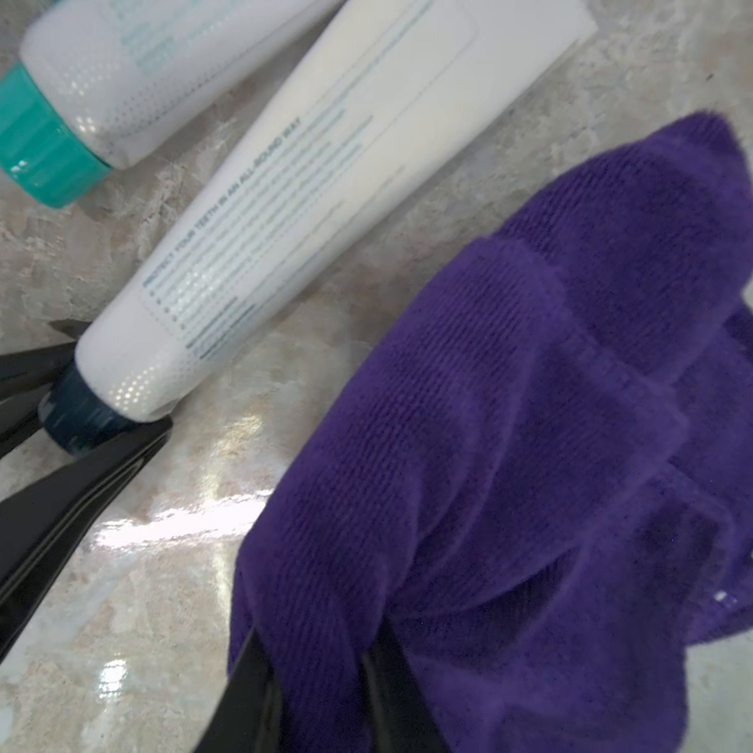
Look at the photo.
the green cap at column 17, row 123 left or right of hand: Left.
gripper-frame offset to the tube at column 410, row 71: 0.018 m to the right, 0.104 m up, 0.063 m forward.
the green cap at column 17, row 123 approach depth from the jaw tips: 0.053 m.
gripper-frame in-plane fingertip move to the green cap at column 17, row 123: 0.077 m to the left, 0.093 m up.
